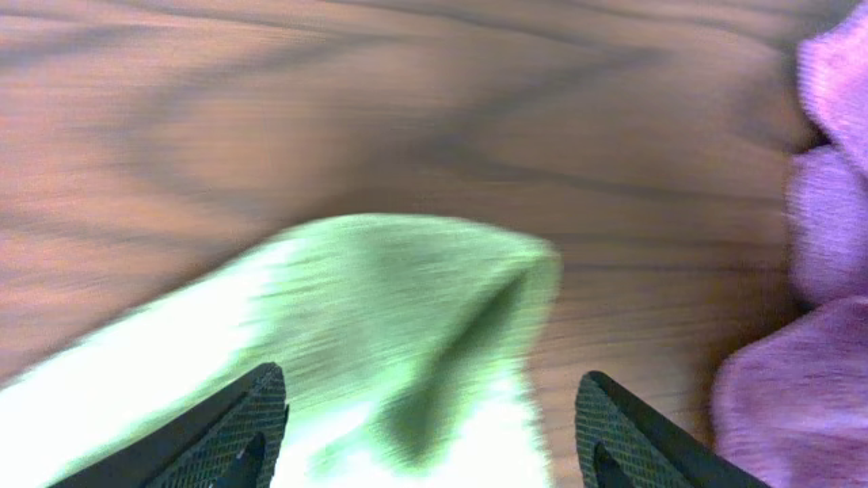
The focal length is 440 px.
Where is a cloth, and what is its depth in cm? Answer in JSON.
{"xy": [389, 304], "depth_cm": 15.1}
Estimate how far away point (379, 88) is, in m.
0.160
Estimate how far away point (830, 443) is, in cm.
15.7
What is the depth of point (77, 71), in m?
0.145
